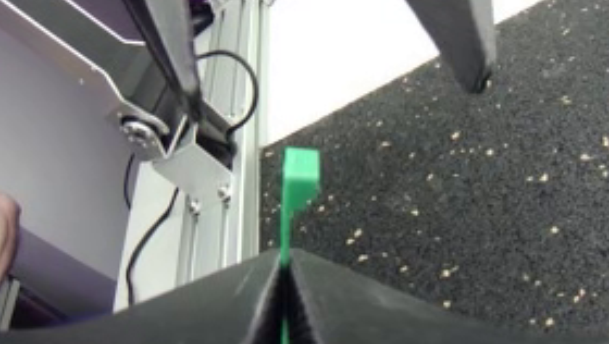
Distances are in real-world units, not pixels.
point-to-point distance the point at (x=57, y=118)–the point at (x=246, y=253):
1387 millimetres.
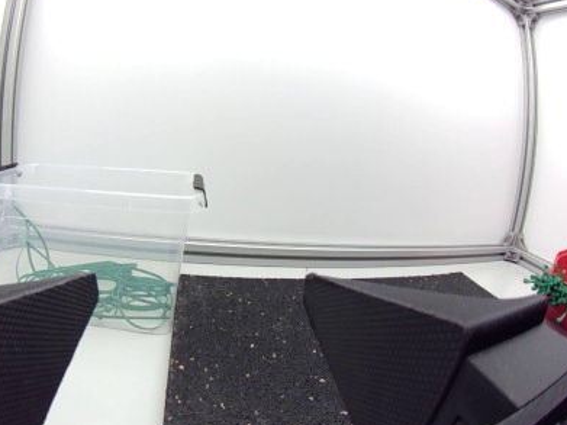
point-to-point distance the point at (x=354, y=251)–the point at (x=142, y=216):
482 millimetres.
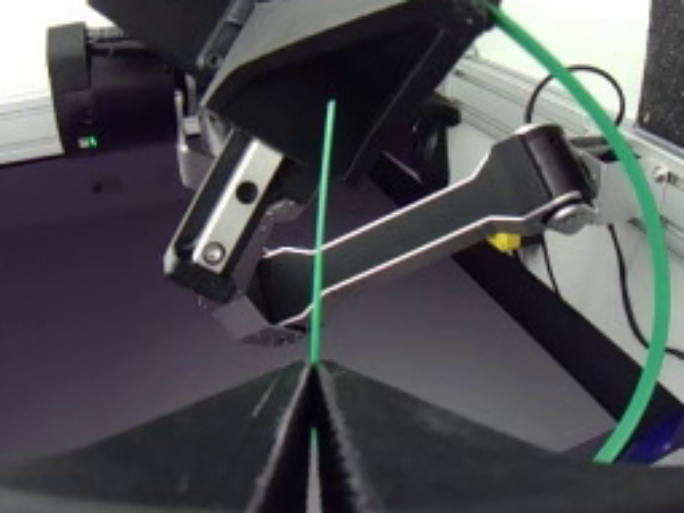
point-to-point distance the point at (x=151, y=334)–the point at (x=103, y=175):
1132 millimetres.
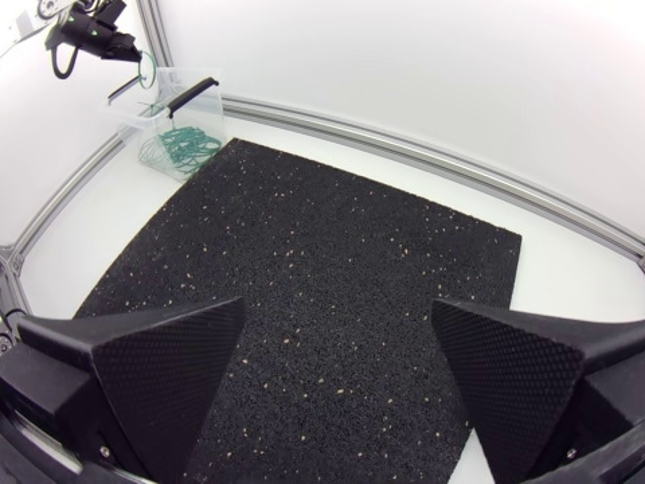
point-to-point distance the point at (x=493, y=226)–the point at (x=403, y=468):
382 millimetres.
